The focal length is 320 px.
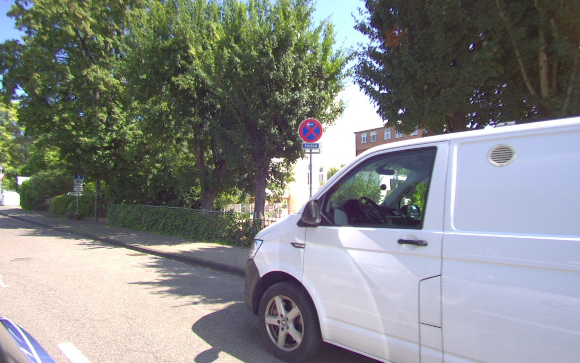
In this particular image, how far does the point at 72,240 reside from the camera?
14036 millimetres

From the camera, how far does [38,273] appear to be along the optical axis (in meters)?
7.74

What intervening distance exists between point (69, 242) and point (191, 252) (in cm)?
702

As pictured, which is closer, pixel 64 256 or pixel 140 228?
pixel 64 256

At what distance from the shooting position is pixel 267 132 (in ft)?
33.1

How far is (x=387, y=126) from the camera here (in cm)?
624

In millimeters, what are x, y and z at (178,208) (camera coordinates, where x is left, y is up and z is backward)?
(5809, -1336, -16416)

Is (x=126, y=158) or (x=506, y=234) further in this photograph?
(x=126, y=158)

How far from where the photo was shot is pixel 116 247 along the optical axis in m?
12.0

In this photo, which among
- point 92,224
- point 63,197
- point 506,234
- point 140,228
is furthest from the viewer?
point 63,197

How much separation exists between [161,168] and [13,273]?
34.1 ft

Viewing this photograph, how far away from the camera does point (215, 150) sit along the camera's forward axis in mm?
11686

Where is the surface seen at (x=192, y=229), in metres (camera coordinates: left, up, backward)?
(3.37, -1.60, -10.92)

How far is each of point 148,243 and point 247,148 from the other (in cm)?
596

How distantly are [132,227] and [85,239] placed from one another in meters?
2.62

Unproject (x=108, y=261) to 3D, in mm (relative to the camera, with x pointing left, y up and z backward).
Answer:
(5692, -2438, -9849)

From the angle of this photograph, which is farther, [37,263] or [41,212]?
[41,212]

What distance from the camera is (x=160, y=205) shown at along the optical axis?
1759 cm

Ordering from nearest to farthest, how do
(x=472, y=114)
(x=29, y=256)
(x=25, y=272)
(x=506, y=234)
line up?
(x=506, y=234) → (x=472, y=114) → (x=25, y=272) → (x=29, y=256)

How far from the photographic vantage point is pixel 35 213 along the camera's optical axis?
26122 mm

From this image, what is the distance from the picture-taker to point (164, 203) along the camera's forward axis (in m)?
17.1

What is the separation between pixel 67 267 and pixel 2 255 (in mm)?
3668

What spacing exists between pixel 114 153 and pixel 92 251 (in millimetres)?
6514
